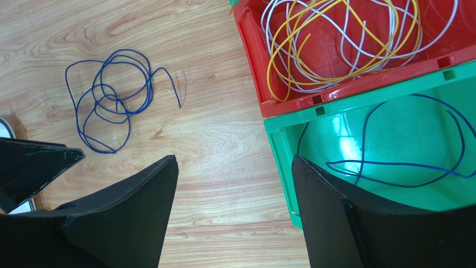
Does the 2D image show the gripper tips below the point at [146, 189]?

no

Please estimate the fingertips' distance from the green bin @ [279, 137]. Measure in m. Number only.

0.104

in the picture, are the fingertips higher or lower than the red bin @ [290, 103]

lower

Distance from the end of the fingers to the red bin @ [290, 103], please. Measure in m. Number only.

0.088

